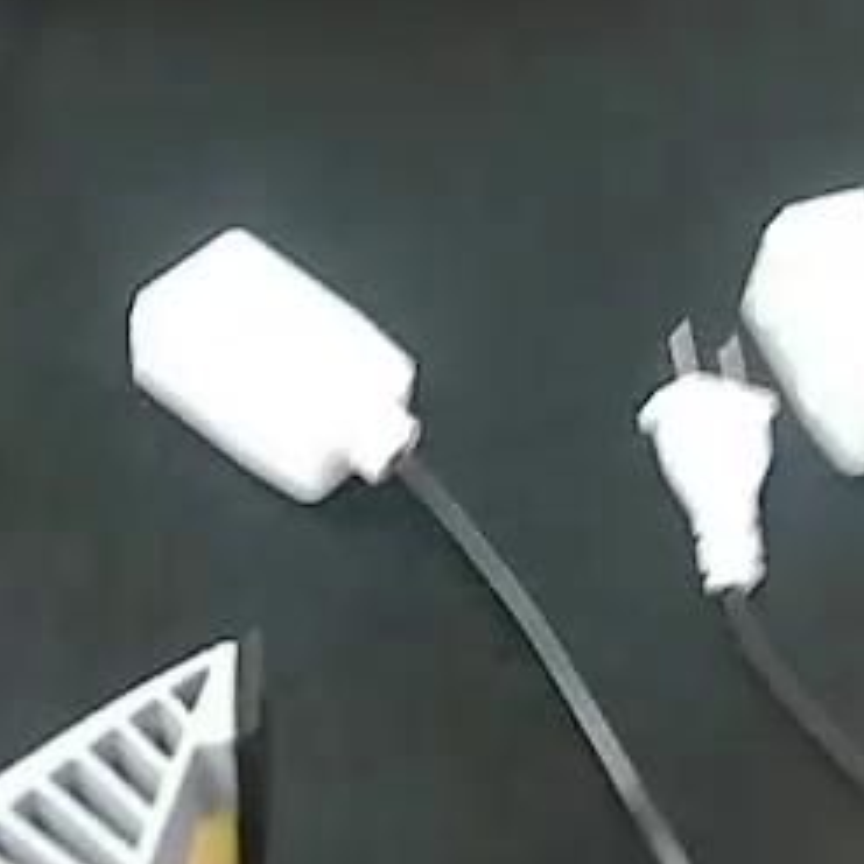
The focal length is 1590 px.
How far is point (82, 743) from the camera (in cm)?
10.7
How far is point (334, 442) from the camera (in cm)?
27.0
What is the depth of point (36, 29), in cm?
33.0
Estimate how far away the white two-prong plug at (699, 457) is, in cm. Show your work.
True span ≈ 1.9 cm
Edges: (660, 455), (768, 462)
Span in the image = sqrt((768 - 660)^2 + (462 - 455)^2) = 108 px
Distance = focal length * true span / span in the image = 1590 * 1.9 / 108 = 28.0 cm
